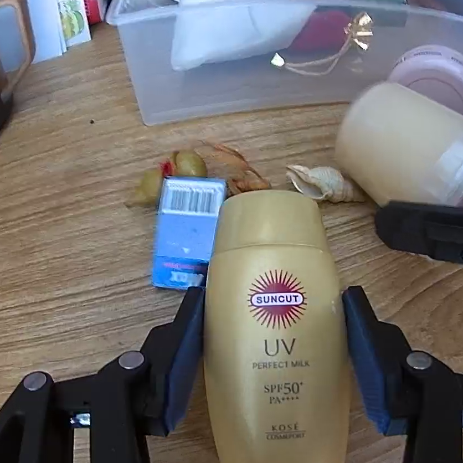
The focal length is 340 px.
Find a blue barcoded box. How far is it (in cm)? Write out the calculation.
Position in the image: (186, 234)
Opposite edges: (181, 290), (195, 177)
Size in the image = sqrt((195 - 181)^2 + (290 - 177)^2) = 114 px
True size ≈ 4.7 cm
Distance = focal length * true size / size in the image = 340 * 4.7 / 114 = 14.0 cm
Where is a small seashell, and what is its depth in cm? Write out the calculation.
Position in the image: (322, 184)
Opposite edges: (325, 201), (327, 166)
Size in the image = sqrt((327 - 325)^2 + (201 - 166)^2) = 35 px
True size ≈ 1.7 cm
Distance = focal length * true size / size in the image = 340 * 1.7 / 35 = 16.5 cm
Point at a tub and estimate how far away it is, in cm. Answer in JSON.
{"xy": [421, 154], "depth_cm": 12.4}
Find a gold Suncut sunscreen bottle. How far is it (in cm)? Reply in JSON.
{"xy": [276, 334], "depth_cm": 9.7}
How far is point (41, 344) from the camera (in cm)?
11.0
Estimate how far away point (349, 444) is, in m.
0.103
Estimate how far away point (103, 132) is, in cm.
18.2
